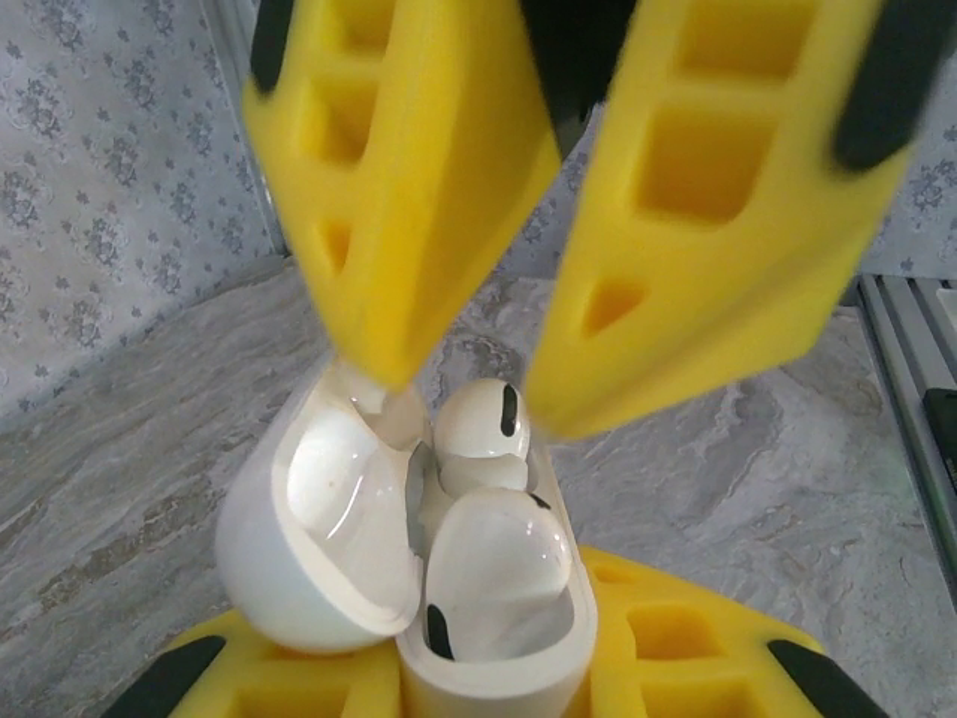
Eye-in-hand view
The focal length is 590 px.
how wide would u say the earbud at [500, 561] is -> The span of the earbud at [500, 561] from edge to edge is 15 millimeters.
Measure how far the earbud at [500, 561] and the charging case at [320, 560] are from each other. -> The earbud at [500, 561] and the charging case at [320, 560] sit about 17 millimeters from each other.
